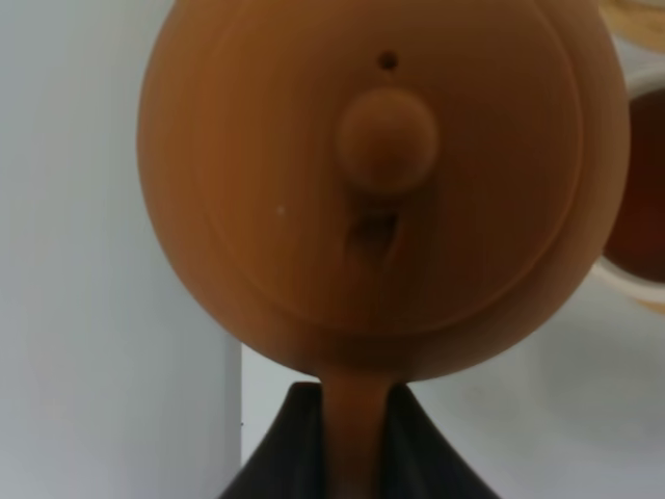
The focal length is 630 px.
What is the distance between the camera and pixel (x=195, y=458)? Reply in plain English. I'd estimate 38.9 cm.
the depth at pixel (x=472, y=395)? Reply in plain English. About 24.6 cm.
Find the real distance, not the image one, between pixel (x=569, y=372) and pixel (x=20, y=136). Reply in plain English. Estimated: 25.7 cm.
How far away from the viewer does pixel (x=20, y=136) sit? Reply in plain English. Roughly 29.6 cm.
Depth estimate for pixel (x=526, y=451), please. Reply in plain English. Approximately 23.1 cm.
I need to know if pixel (x=599, y=345) is closer than 40 cm to the camera. Yes or no? Yes.
